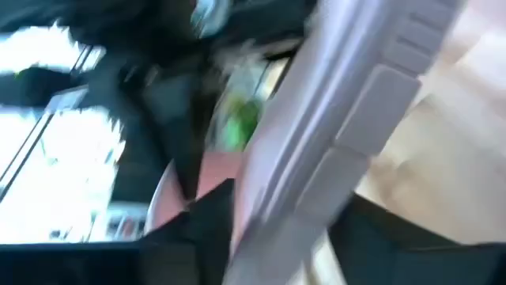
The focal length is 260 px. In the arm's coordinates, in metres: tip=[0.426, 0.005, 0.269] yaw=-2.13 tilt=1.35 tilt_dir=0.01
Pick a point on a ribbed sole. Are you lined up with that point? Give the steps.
Ribbed sole: pixel (340, 126)
Spot straight below the gripper: right of the image
Gap right in the image: about 0.046 m, after correcting for the viewing angle (in raw pixels, the point is left of the landing spot)
Gap up in the image: about -0.002 m
Image right, in the arm's axes = (cos(yaw), sin(yaw)) = (cos(-2.13), sin(-2.13)) = (-0.531, -0.848)
Image up, in the arm's axes = (-sin(yaw), cos(yaw)) = (0.848, -0.531)
Move = gap right * image right + gap up * image up = 0.046 * (-0.531, -0.848) + (-0.002) * (0.848, -0.531) = (-0.026, -0.038) m
Target = tip + move = (0.426, 0.005) + (-0.026, -0.038) = (0.400, -0.033) m
Distance to move = sqrt((-0.026)^2 + (-0.038)^2) = 0.046 m
Lined up (within 0.02 m)? 0.046 >= 0.02, so no
